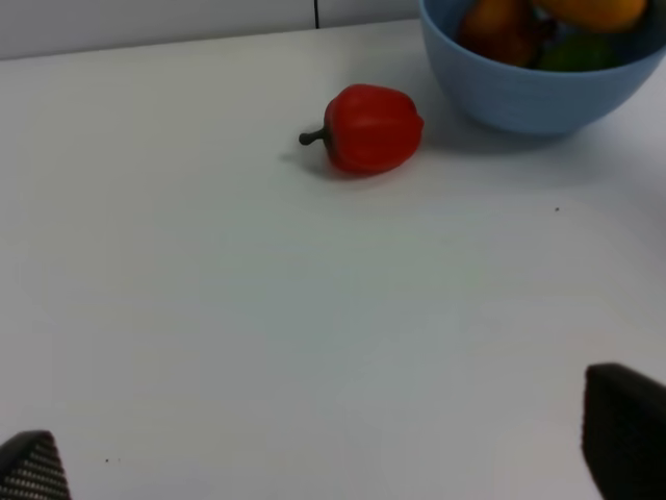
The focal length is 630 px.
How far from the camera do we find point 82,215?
18.97 inches

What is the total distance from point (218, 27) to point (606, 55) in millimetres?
368

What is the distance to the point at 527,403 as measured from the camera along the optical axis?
15.07 inches

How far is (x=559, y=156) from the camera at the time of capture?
1.727 ft

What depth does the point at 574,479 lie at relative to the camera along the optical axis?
354 millimetres

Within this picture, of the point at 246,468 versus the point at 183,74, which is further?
the point at 183,74

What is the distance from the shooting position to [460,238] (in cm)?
46.9

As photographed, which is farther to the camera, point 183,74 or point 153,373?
point 183,74

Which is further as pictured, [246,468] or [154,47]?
[154,47]

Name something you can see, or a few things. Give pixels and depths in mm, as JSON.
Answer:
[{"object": "bowl", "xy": [531, 99], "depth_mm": 446}]

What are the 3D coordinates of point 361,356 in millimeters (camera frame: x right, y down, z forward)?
(15, 66, 403)

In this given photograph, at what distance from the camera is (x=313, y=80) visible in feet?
1.951

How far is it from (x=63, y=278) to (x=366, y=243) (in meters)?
0.214

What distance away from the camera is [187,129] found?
54.8 cm

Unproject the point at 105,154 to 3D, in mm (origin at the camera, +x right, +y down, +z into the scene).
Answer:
(-193, -82, 526)

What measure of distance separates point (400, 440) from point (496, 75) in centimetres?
25.2

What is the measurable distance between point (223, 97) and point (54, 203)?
177mm

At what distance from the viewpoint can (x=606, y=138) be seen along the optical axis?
541 mm
